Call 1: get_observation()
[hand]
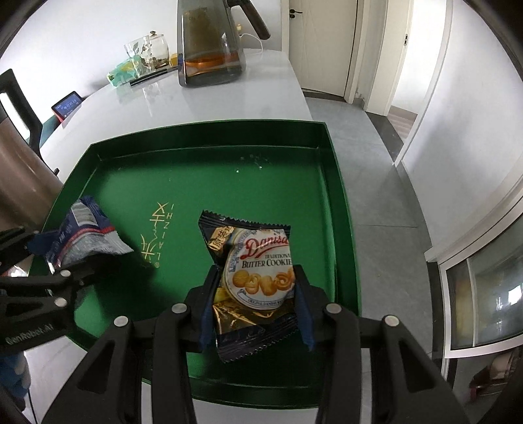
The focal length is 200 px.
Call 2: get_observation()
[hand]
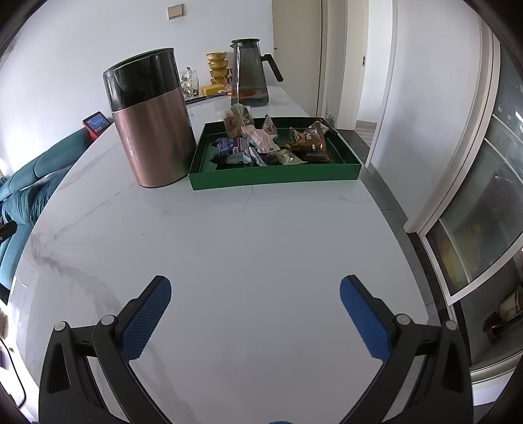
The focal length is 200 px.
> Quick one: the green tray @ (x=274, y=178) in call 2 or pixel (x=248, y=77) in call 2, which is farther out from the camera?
My answer is pixel (x=248, y=77) in call 2.
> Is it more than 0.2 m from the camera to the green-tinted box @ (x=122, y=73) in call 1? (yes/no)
yes
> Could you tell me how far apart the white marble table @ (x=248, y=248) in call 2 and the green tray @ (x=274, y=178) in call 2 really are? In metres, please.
Approximately 0.133 m.
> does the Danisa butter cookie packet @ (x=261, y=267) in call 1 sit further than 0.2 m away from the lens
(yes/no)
no
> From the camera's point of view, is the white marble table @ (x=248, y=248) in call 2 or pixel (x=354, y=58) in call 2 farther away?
Pixel (x=354, y=58) in call 2 lies farther out.
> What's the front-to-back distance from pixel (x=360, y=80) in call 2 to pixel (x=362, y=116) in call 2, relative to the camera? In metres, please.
Pixel (x=362, y=116) in call 2 is farther by 0.484 m.
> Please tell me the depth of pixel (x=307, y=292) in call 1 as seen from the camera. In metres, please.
Depth: 0.086 m.
